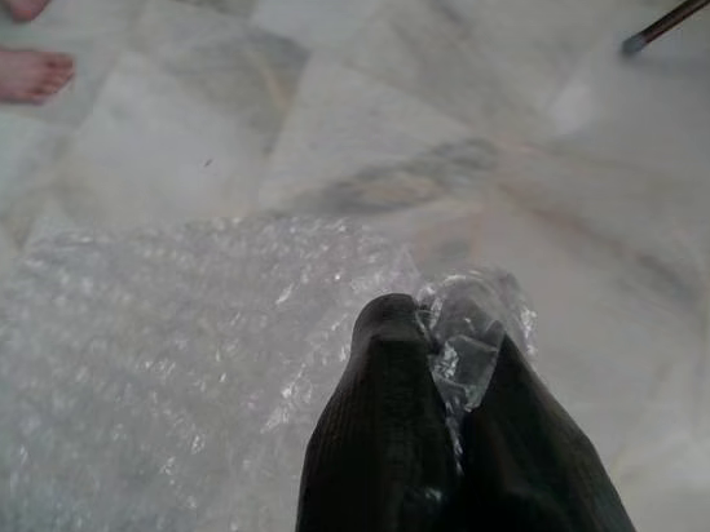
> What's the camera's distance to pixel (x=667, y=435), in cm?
approximately 67.4 centimeters
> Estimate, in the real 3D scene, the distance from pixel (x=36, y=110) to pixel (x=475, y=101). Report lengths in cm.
approximately 72.5 centimeters
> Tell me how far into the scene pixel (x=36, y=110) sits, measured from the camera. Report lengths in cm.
approximately 86.5 centimeters
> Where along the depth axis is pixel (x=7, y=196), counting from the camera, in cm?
approximately 82.9 centimeters
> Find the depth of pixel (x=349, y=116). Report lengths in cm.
approximately 82.8 centimeters
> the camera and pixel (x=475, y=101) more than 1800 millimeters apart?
no
